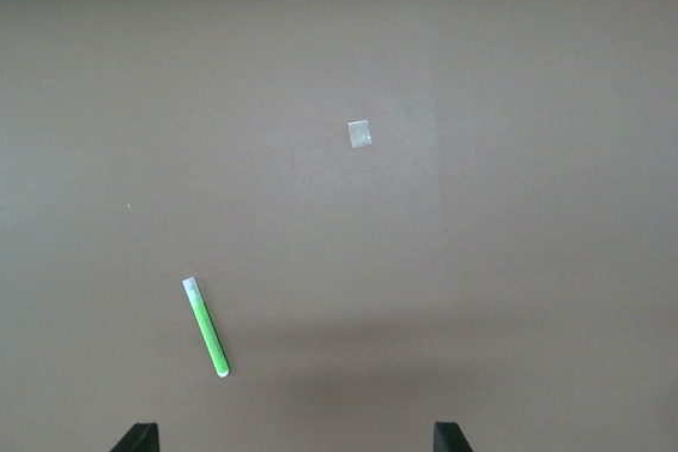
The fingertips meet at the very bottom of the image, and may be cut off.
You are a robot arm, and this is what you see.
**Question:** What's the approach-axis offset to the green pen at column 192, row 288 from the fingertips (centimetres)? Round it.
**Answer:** about 41cm

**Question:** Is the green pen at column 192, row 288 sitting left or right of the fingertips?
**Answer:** left

